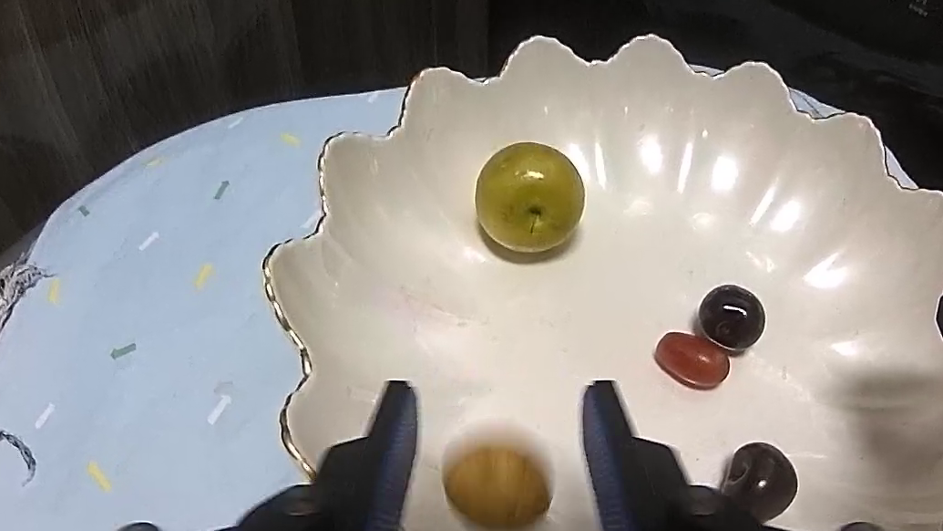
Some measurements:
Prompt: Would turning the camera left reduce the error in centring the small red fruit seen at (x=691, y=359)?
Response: No

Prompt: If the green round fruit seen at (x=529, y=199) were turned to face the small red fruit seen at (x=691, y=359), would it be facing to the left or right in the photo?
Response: Right

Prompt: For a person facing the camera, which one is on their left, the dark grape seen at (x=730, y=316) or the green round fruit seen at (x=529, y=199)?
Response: The dark grape

